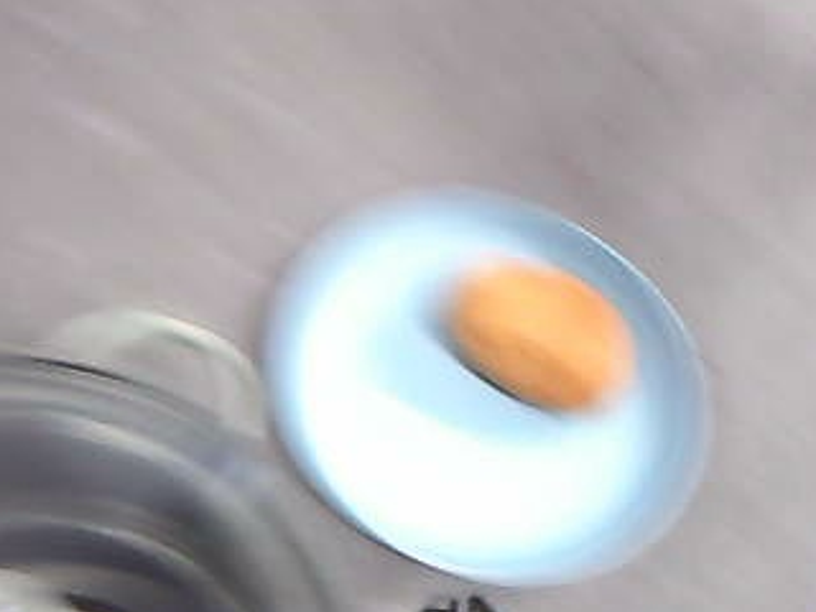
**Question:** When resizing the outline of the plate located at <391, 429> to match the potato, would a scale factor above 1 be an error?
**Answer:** yes

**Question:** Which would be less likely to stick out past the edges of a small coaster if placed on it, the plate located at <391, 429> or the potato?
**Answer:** the potato

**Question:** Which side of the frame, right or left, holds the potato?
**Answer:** right

